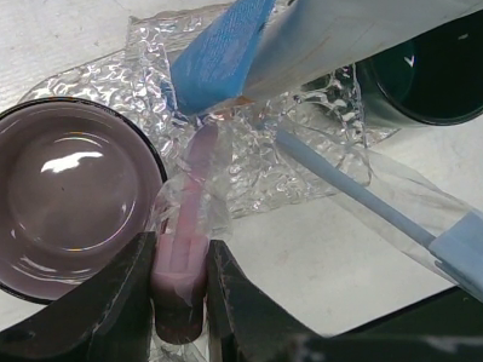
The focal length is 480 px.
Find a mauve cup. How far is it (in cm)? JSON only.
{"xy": [59, 181], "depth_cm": 27.5}
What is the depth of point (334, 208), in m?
0.32
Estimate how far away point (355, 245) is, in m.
0.33
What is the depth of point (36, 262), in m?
0.22
